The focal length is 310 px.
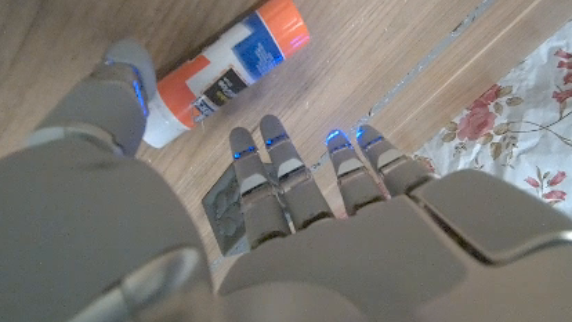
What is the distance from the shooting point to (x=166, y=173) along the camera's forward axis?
9.20 inches

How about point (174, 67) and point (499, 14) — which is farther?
point (499, 14)

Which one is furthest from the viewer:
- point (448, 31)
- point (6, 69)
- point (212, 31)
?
point (448, 31)

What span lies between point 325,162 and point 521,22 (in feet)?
0.93

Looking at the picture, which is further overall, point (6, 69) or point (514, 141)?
point (514, 141)

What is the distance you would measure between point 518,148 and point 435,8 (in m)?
0.32

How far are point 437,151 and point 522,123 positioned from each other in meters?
0.13

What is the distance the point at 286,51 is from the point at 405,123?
0.30 m

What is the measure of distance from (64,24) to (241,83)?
73mm

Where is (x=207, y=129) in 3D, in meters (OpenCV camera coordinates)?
(-0.052, -0.020, 0.218)

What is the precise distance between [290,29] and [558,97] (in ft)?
1.56

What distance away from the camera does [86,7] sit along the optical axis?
12.7 cm

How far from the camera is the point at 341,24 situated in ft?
0.66

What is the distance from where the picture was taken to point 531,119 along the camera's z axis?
16.94 inches

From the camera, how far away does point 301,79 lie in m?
0.23

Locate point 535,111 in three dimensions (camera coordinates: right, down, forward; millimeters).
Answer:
(373, -68, 429)

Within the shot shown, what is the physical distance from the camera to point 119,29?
0.14m

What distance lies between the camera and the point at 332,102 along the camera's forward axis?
272mm

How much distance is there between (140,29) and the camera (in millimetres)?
144

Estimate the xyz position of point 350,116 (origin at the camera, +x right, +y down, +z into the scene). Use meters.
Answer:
(0.067, -0.042, 0.310)

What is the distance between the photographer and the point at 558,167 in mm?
400

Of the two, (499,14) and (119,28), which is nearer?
(119,28)

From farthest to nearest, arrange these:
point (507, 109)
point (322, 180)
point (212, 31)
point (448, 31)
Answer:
point (507, 109) → point (322, 180) → point (448, 31) → point (212, 31)
